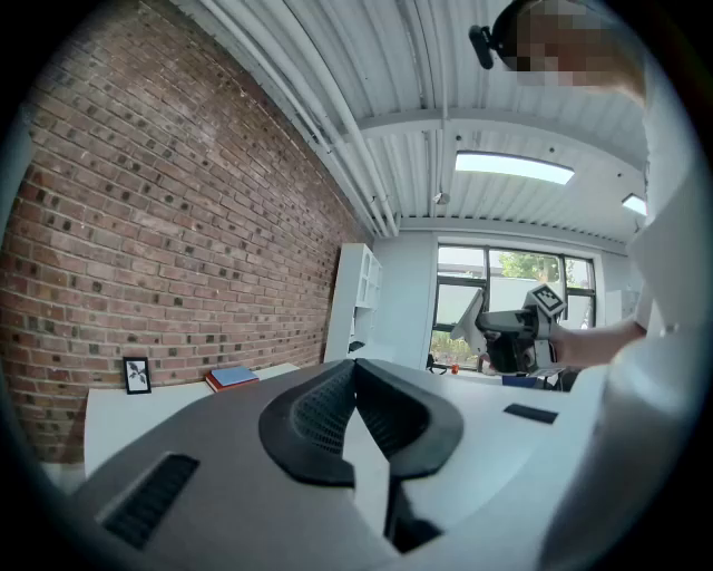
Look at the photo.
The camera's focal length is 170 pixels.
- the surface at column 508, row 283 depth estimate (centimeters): 251.3
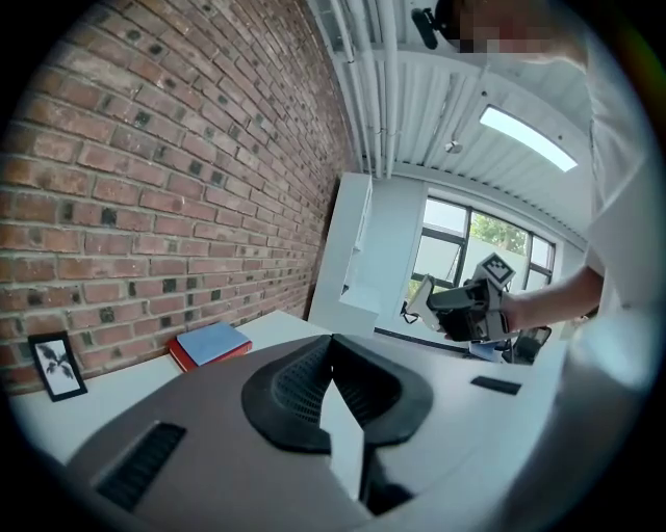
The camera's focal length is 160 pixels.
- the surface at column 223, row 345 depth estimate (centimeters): 43.0
